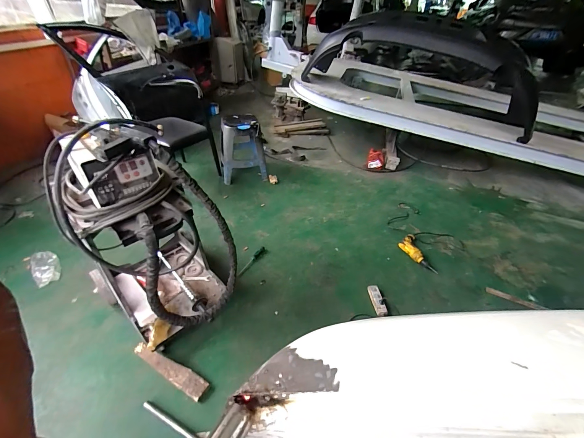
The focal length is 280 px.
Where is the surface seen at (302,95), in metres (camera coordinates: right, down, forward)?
(0.099, -1.120, 2.564)

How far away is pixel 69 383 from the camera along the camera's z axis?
43.94 inches

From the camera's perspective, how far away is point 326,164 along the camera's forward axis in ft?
9.197

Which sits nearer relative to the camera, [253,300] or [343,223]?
[253,300]

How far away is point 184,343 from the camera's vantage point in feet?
4.169

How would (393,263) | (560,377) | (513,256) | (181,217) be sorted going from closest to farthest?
(560,377), (181,217), (393,263), (513,256)

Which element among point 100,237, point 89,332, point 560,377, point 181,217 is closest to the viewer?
point 560,377

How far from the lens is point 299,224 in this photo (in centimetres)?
200.4

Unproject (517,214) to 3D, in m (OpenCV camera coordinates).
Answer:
(1.848, -0.033, 2.321)

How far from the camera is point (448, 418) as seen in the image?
226 millimetres

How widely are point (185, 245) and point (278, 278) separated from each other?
556 mm

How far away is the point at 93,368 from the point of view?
1.167 m

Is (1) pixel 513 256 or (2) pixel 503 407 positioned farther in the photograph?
(1) pixel 513 256

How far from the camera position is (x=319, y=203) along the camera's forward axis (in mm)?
2231

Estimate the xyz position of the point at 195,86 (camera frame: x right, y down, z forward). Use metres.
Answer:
(-0.742, -1.021, 2.175)

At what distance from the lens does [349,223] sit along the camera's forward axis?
208.5 centimetres

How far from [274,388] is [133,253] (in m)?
1.740

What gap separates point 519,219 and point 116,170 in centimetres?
277.3

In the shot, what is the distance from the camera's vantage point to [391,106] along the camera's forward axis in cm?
264.5

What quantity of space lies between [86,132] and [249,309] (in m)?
1.027

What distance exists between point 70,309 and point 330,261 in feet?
4.599

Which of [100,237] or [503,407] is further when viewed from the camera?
[100,237]

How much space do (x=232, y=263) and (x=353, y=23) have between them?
2.348 metres
